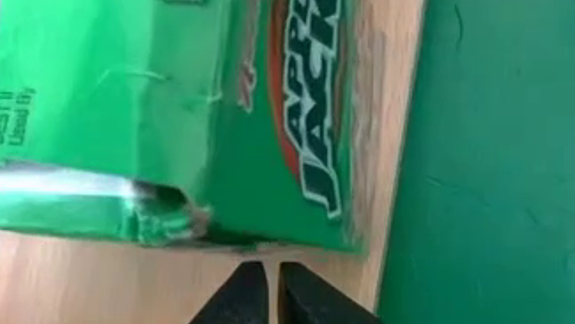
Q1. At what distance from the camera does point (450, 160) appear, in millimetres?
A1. 220 millimetres

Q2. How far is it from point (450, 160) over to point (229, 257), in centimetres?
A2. 9.1 centimetres

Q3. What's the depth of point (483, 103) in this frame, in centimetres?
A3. 22.1 centimetres

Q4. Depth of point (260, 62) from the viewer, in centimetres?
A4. 8.3 centimetres

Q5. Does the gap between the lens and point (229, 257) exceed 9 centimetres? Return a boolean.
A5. True

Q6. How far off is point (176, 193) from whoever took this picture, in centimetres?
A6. 6.7 centimetres

